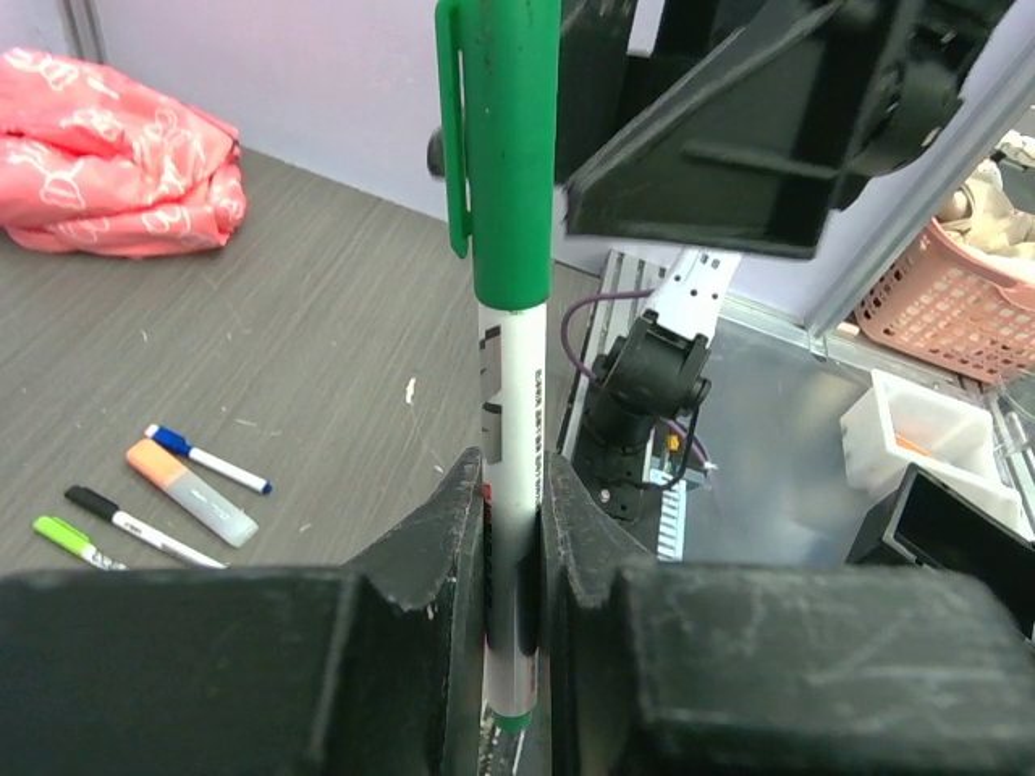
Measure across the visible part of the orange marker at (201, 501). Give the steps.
Real span ≈ 11.7 cm
Edge pixels: (133, 446), (248, 538)
Span in the image = sqrt((248 - 133)^2 + (538 - 446)^2) = 147 px
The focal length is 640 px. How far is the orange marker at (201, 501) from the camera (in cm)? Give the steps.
Depth = focal length * real span / span in the image = 640 * 11.7 / 147 = 50.9 cm
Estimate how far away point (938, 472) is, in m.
0.620
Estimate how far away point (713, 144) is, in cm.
15.7
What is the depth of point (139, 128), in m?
0.645
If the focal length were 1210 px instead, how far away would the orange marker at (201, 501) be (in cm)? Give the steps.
Depth = focal length * real span / span in the image = 1210 * 11.7 / 147 = 96.3 cm
